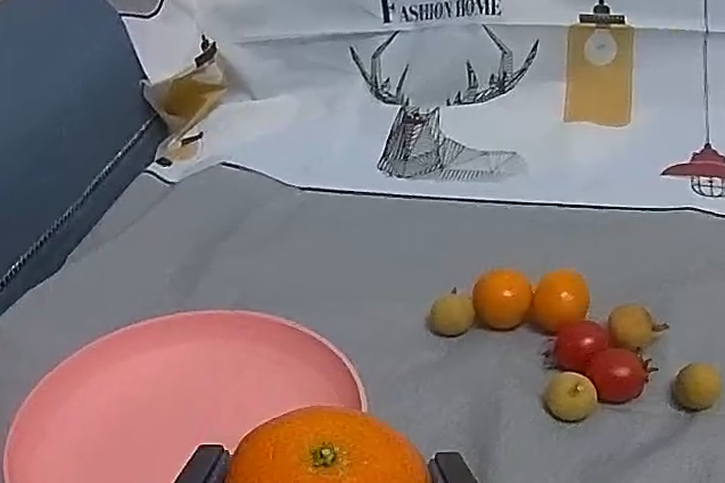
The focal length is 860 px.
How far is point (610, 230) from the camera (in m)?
0.595
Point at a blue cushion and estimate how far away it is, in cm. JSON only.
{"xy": [0, 142], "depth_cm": 57.6}
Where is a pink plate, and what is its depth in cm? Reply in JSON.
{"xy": [121, 414], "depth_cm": 48.1}
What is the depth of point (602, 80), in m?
0.726
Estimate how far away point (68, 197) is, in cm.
64.7
